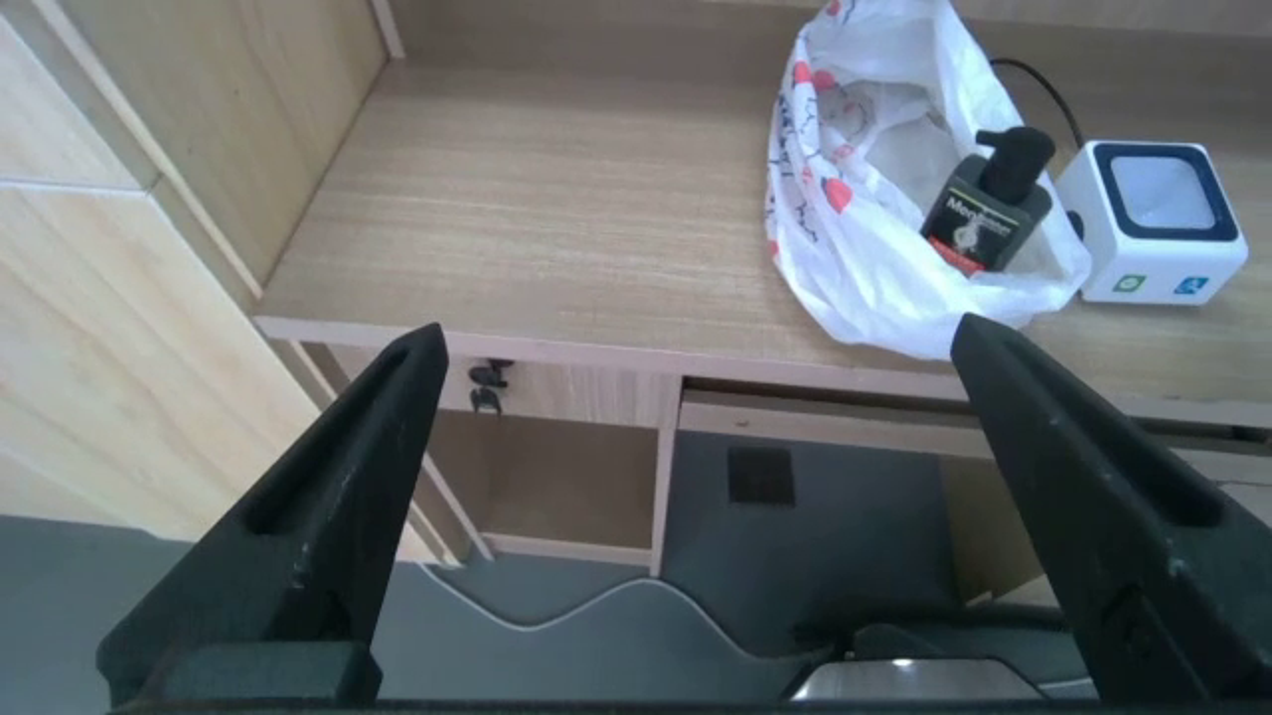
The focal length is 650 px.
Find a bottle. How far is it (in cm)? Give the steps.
Location: (990, 207)
Endpoints: (955, 172), (1036, 222)
Apparent size = √((1036 − 955)² + (222 − 172)²) = 95 px
True size ≈ 5.8 cm
Distance = focal length × true size / apparent size = 650 × 5.8 / 95 = 39.7 cm
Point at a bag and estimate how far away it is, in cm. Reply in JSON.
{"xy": [889, 96], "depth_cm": 59.3}
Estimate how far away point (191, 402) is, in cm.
60.2
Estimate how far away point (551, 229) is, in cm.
51.7
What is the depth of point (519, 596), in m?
1.056
